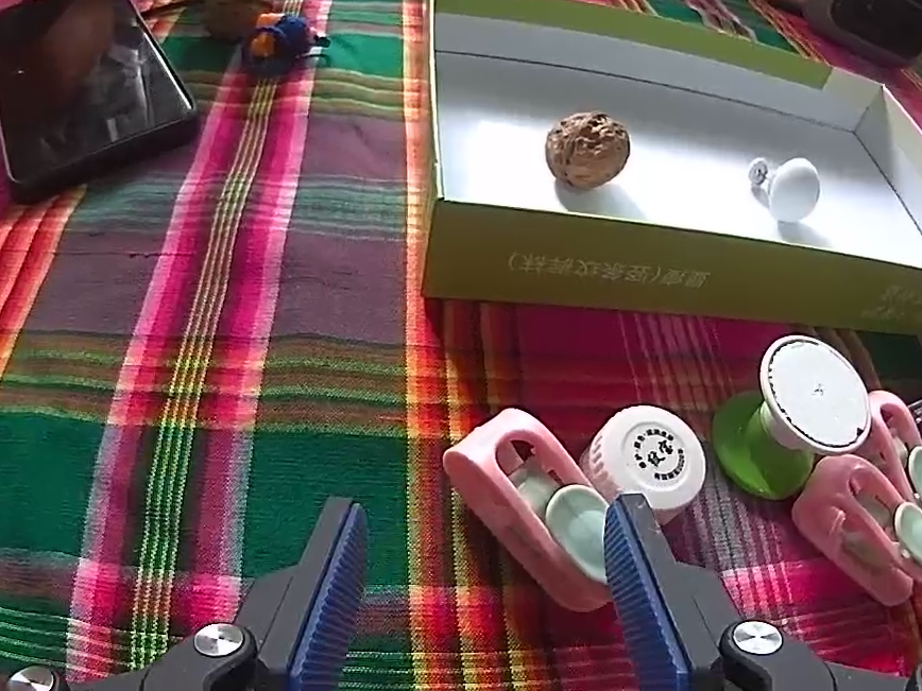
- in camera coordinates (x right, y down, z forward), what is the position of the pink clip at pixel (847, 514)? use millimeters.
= (91, 42, 142)
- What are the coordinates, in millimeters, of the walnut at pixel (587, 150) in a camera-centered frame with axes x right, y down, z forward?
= (34, -64, 206)
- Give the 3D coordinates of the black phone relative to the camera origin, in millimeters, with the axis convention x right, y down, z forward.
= (-152, -97, 203)
